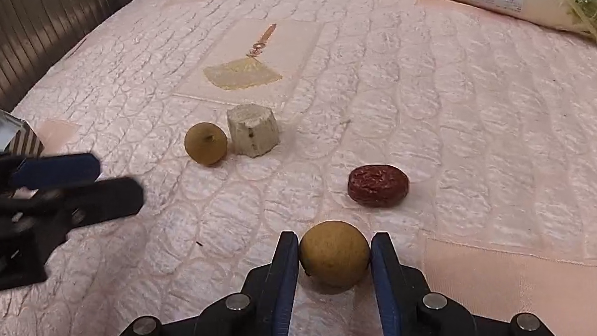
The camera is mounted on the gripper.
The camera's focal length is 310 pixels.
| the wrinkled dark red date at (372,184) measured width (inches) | 0.8 |
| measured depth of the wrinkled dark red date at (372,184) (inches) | 5.6 |
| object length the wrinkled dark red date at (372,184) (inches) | 1.1 |
